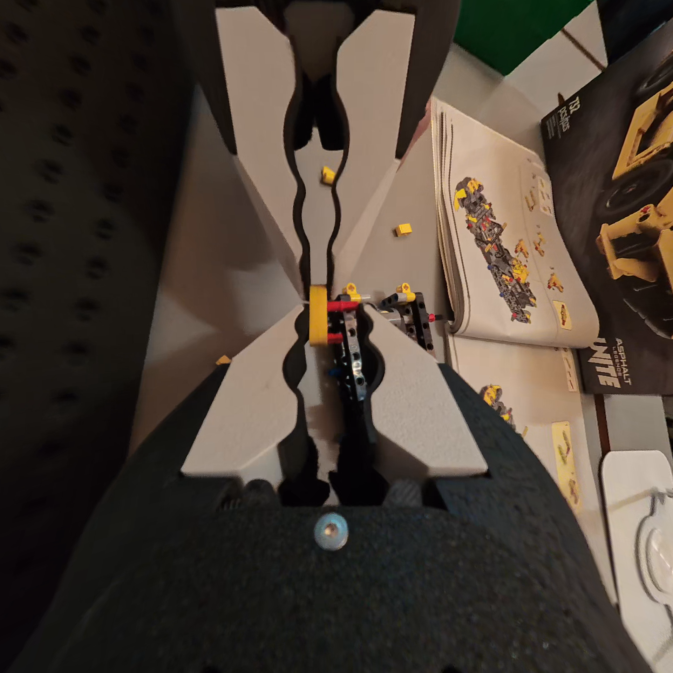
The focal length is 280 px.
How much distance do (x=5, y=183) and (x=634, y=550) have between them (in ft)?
1.945

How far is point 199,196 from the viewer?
0.187 meters

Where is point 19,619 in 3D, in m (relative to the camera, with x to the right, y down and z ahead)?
(-0.122, 0.109, 0.109)

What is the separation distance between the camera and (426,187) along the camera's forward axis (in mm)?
281

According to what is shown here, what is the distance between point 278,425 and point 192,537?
29 mm

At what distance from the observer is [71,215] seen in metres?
0.137

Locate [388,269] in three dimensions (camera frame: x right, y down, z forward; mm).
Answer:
(45, -58, 244)

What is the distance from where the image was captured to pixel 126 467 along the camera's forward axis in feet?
0.210

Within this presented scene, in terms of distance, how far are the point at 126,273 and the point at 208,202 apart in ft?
0.245

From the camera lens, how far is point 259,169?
109 millimetres

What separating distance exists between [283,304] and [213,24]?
0.133 metres

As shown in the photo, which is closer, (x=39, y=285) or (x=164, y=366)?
(x=39, y=285)

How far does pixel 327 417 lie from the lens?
197 mm

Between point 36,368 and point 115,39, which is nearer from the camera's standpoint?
point 36,368

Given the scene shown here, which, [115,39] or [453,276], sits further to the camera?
[453,276]

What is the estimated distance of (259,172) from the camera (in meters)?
0.109

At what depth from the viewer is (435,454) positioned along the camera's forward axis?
2.61 inches

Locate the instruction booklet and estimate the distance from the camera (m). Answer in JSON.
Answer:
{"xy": [491, 218], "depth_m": 0.310}
